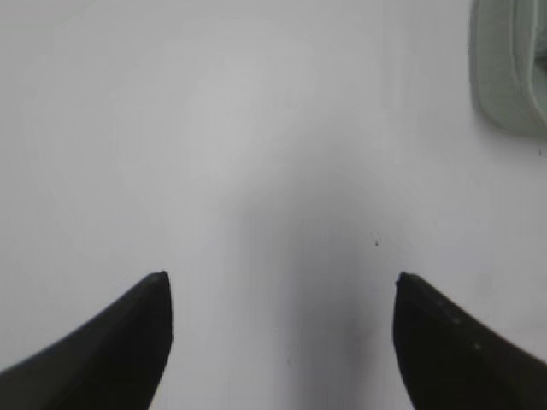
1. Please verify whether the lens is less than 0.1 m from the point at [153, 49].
Nope
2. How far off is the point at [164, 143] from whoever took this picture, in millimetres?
The point at [164, 143] sits about 313 mm away.
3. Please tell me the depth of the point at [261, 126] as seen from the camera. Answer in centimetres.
Roughly 31.1 cm from the viewpoint.
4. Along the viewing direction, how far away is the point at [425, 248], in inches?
12.4 in.
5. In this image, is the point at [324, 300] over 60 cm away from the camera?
Nope
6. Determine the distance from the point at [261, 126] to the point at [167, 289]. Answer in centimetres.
Best guess: 21.2 cm.
